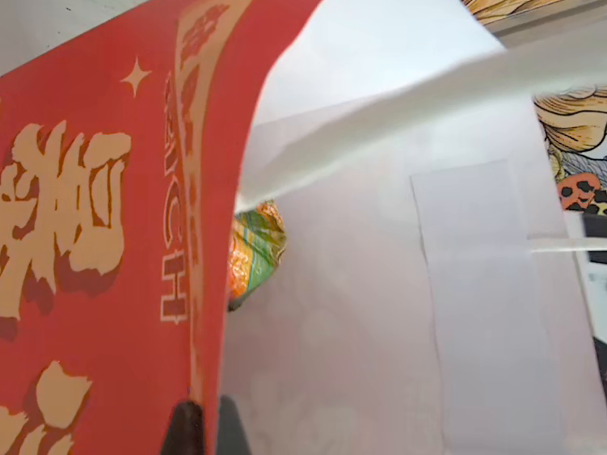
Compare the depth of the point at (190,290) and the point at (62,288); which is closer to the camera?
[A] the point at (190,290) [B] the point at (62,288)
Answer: A
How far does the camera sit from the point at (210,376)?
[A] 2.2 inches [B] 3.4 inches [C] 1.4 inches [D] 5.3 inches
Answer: B
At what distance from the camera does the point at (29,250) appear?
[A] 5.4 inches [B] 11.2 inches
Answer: A
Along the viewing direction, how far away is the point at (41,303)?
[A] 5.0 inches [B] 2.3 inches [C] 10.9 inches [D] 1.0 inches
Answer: A
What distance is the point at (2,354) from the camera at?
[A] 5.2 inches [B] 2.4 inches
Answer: A
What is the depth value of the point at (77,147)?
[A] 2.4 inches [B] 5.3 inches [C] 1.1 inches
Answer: B
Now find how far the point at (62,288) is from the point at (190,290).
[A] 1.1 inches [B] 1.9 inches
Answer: B
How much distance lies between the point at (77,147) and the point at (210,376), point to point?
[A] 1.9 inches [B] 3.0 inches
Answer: B
